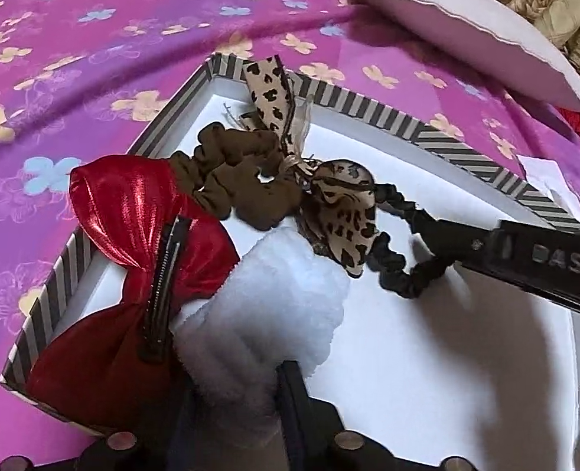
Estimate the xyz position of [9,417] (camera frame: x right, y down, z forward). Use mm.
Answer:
(-116, 74, 104)

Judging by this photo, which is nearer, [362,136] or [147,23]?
[362,136]

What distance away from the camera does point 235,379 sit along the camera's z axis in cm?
10.6

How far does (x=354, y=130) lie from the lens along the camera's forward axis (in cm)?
24.9

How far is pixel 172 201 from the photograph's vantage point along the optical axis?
14.0 cm

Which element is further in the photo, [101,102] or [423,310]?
[101,102]

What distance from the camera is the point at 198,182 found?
0.176 metres

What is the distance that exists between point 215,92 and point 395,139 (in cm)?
13.1

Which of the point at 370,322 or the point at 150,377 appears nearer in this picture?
the point at 150,377

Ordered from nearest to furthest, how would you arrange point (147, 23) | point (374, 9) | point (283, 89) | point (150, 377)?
point (150, 377), point (283, 89), point (147, 23), point (374, 9)

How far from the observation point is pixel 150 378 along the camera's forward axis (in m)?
0.108

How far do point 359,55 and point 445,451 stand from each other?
372 mm

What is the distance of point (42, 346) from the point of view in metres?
0.107

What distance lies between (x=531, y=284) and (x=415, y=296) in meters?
0.087

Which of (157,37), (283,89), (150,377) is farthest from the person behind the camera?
(157,37)

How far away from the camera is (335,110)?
9.52 inches

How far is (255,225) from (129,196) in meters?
0.070

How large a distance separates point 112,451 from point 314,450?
0.148 ft

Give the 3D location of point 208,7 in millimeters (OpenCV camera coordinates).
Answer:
(-85, -273, 361)

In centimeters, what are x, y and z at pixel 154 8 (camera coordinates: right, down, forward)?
(-14.2, -26.7, 33.7)

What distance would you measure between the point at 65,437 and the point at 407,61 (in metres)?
0.480

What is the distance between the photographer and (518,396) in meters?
0.176

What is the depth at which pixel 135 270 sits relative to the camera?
0.419 feet
